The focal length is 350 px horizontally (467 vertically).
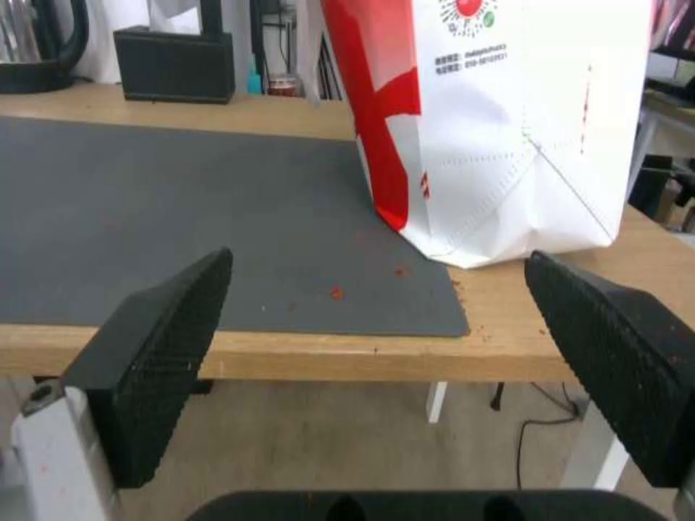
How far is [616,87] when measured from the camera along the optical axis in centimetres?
28.3

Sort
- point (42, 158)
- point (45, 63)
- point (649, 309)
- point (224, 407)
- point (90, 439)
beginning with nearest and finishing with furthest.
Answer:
1. point (90, 439)
2. point (649, 309)
3. point (42, 158)
4. point (45, 63)
5. point (224, 407)

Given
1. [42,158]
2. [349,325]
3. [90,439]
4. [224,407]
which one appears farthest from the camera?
[224,407]

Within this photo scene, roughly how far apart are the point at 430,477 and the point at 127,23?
1221mm

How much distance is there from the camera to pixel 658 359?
7.3 cm

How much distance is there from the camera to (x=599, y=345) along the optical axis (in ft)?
0.29

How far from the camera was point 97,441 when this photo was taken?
0.07m

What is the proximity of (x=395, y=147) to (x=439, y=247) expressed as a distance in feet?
0.27

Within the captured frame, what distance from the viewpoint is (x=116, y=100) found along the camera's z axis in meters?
0.68

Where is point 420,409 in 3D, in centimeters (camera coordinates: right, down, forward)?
(26.9, 41.6, 130.4)

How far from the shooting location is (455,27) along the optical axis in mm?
278

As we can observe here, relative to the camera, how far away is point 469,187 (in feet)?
1.04

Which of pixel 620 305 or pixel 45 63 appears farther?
pixel 45 63

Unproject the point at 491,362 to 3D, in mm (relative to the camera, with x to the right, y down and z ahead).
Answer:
(106, 57, 259)

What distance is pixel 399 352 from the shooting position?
0.832ft

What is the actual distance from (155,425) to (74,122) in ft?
2.18

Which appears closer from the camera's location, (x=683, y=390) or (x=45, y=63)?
(x=683, y=390)

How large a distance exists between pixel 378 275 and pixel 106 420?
0.878 ft

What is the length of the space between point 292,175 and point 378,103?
19.3cm

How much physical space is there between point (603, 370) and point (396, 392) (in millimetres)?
1312

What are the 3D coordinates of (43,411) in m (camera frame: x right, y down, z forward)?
(-0.053, 0.020, 0.060)

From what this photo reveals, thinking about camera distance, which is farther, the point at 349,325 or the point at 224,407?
the point at 224,407

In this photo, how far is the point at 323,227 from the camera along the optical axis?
0.38 m
